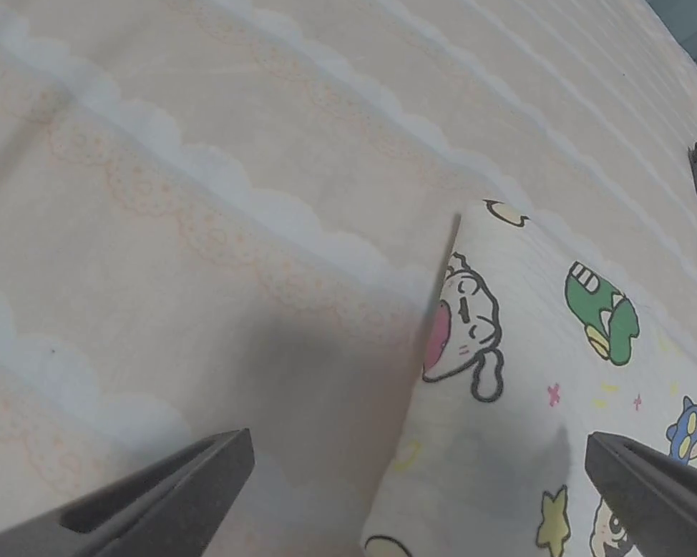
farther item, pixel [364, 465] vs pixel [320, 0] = pixel [320, 0]
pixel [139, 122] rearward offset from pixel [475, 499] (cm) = 3.5
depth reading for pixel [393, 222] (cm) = 13.9
